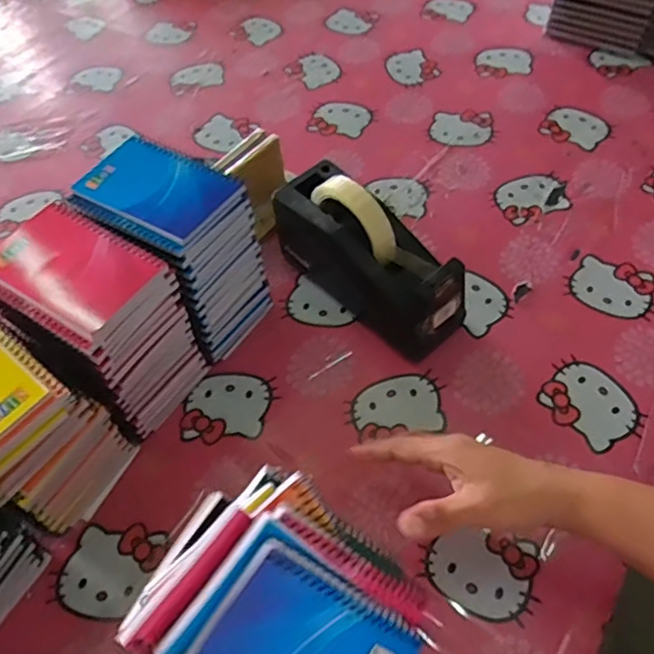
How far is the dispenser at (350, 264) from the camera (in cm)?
56.8
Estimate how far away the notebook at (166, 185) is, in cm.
50.4
